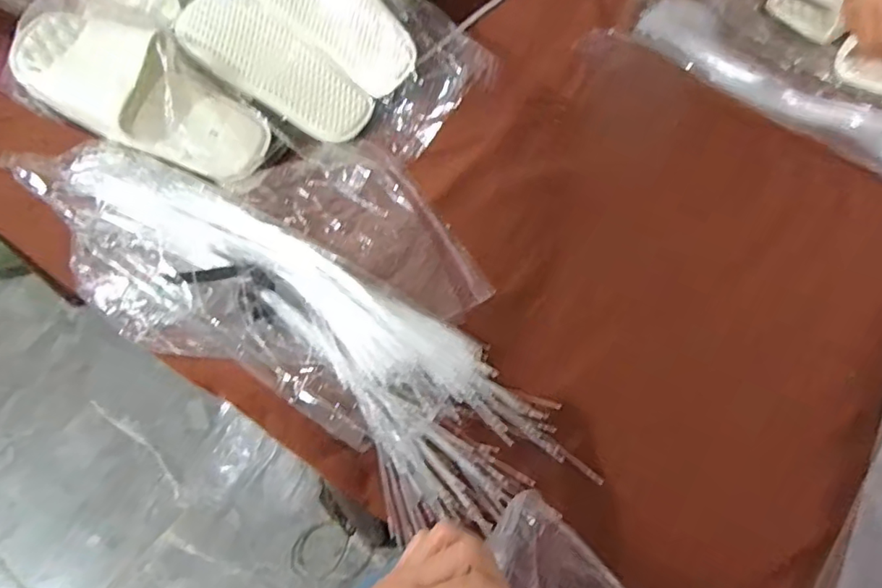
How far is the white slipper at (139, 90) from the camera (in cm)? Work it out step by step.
Edges: (14, 31), (271, 131)
Real size across the view ~ 28.8 cm
Size in pixels = sqrt((271 - 14)**2 + (131 - 31)**2) = 276 px
Focal length ~ 560 px
Distance from the camera = focal length * real size / size in pixels = 560 * 28.8 / 276 = 58.4 cm
